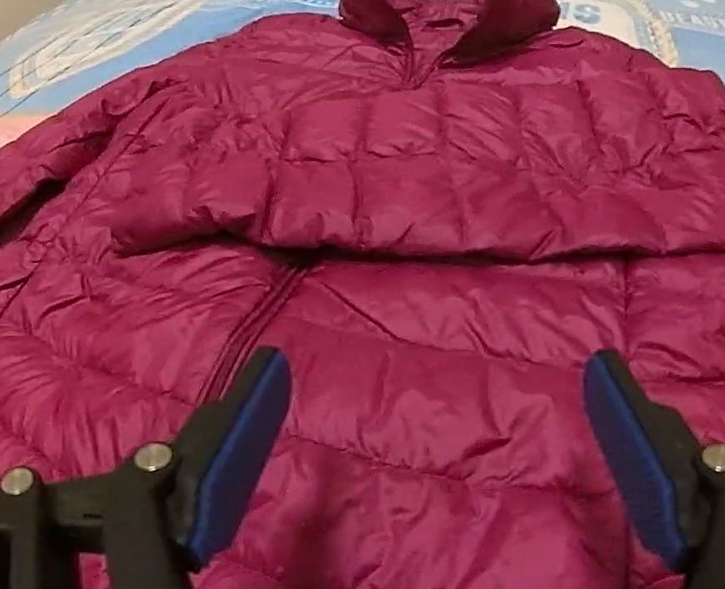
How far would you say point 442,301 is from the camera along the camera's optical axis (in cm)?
20.1

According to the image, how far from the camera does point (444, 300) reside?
0.201m

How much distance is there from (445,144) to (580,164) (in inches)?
2.97

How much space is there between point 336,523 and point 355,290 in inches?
3.87

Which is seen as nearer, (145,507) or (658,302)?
(145,507)

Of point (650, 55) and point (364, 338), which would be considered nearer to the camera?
point (364, 338)

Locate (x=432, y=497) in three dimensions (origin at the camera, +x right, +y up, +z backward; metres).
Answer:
(0.021, -0.068, -0.158)

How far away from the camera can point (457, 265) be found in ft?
0.722

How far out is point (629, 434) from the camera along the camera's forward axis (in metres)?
0.082

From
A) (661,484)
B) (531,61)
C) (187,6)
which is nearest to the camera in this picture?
(661,484)

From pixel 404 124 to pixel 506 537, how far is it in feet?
0.740

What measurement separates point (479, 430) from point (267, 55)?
13.25 inches

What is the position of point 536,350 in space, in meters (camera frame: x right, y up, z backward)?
(0.066, -0.023, -0.187)

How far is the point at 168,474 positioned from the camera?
77 millimetres

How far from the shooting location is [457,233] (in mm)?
217

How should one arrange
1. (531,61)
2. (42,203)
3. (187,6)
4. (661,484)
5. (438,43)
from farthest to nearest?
(187,6), (438,43), (531,61), (42,203), (661,484)

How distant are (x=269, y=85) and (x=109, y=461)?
26.9 cm

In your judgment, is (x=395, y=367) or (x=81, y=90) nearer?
(x=395, y=367)

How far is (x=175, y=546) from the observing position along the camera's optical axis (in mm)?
66

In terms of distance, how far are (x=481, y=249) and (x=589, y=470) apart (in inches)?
4.03

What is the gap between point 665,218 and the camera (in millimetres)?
208

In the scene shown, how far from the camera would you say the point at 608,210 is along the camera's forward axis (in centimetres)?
21.1

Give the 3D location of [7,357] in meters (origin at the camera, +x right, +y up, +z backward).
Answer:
(-0.172, -0.036, -0.201)
